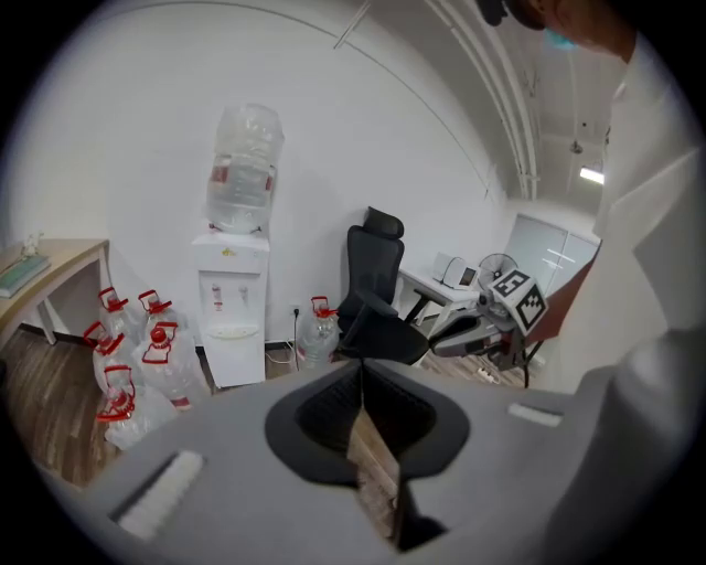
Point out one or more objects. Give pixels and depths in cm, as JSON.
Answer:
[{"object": "inverted bottle", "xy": [245, 166], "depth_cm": 45.7}]

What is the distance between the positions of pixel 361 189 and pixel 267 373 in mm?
1361

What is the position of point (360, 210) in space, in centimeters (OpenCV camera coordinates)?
(4.3, -47.1, 105.7)

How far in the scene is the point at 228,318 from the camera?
630mm

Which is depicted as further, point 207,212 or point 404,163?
point 404,163

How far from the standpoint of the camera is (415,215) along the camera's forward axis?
4.322ft

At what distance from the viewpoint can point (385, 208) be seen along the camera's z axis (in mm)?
1144

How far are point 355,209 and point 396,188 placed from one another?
38.3 cm

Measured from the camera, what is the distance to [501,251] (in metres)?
3.18

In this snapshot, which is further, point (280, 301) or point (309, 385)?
point (280, 301)

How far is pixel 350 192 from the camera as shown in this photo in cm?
97.1

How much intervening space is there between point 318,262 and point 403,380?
1.03 meters

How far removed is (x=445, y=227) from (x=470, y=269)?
571 mm

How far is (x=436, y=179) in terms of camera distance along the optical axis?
1281 millimetres

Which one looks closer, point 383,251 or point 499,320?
point 499,320

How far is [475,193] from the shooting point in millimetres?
1739

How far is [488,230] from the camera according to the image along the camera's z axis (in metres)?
2.33

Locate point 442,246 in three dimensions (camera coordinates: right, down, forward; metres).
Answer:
(1.003, -0.383, 1.714)
